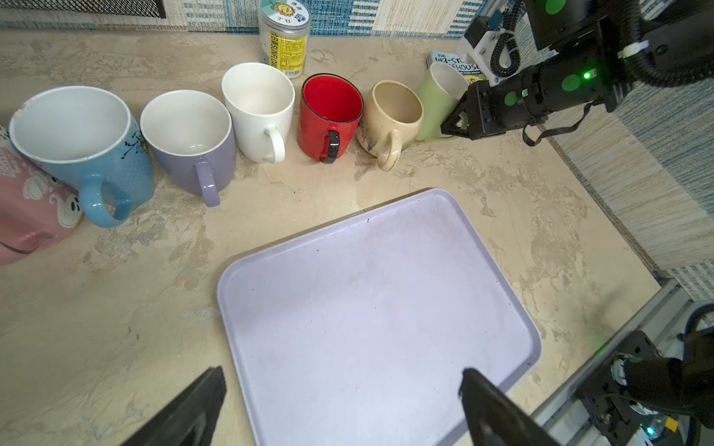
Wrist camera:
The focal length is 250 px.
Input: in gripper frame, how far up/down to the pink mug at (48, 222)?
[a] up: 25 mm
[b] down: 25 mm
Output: [b]
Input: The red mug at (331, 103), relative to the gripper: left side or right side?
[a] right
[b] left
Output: [b]
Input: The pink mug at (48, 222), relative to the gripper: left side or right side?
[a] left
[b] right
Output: [a]
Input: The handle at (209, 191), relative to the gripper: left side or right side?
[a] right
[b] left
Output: [b]
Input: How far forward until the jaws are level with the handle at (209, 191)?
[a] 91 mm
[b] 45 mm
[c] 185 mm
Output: [c]
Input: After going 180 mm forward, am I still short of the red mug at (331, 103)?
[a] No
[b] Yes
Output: [b]
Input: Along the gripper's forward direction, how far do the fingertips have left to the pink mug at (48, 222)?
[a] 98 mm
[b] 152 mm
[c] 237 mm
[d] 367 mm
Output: [b]
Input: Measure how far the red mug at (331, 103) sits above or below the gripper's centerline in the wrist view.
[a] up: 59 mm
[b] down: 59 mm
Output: [a]
